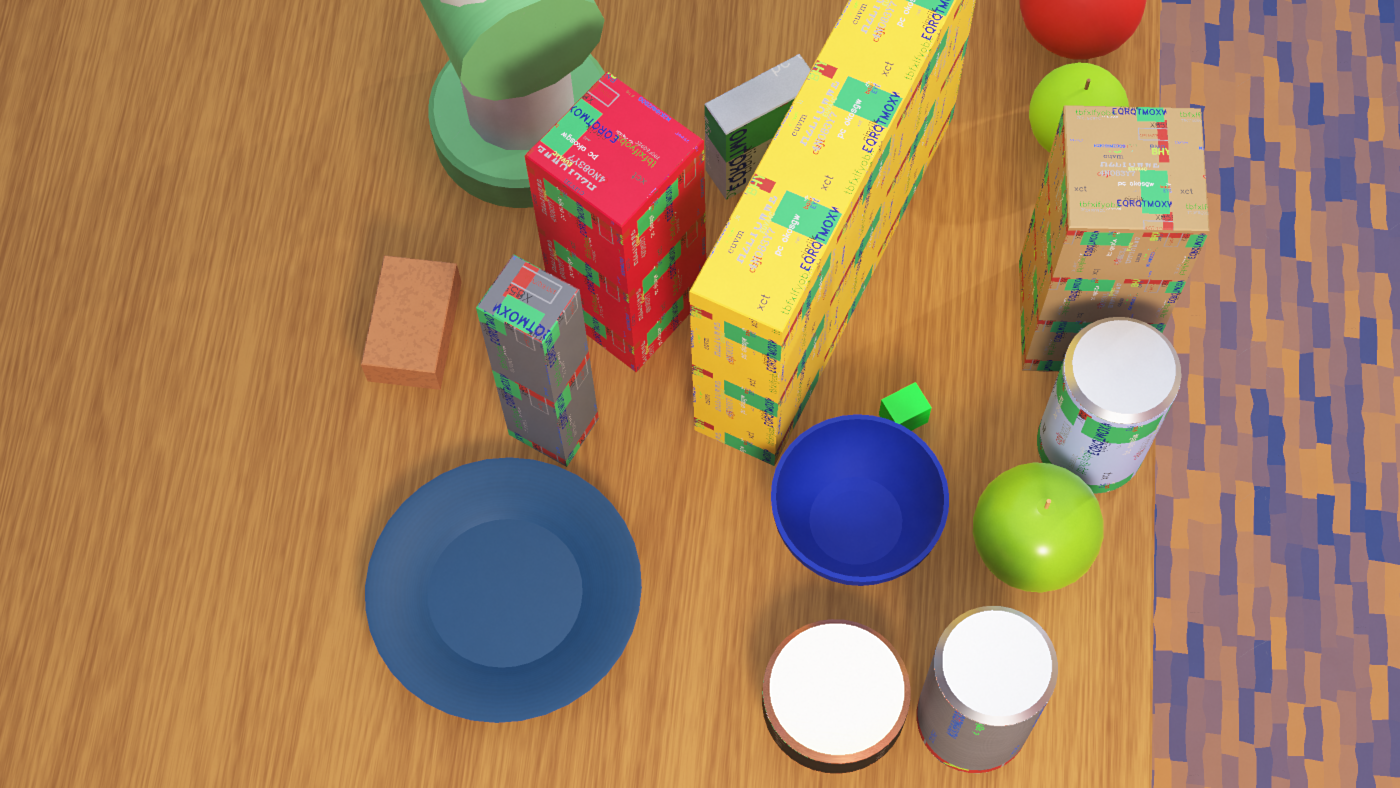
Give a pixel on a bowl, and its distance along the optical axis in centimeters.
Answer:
[859,499], 126.8 centimeters

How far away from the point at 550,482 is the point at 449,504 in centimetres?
6.3

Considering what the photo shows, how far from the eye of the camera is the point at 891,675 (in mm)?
1193

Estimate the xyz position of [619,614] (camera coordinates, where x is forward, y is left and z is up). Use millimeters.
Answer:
(1232, 48, -131)

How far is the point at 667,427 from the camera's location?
4.240 ft

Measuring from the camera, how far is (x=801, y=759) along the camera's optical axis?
3.909ft

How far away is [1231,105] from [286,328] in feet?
3.984

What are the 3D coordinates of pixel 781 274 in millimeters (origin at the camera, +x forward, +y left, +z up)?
(1111, -44, 64)

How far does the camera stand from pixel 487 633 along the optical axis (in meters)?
1.238

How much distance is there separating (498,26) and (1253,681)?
3.615 ft

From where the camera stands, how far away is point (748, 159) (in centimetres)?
132.2

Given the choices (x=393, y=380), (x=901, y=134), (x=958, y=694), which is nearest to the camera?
(x=958, y=694)

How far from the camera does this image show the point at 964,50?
129.4cm

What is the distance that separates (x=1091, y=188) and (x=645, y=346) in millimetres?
304

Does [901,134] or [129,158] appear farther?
[129,158]

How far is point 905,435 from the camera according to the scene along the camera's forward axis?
4.072ft

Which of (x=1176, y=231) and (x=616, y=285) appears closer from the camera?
(x=1176, y=231)

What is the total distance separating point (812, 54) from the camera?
1.397 m
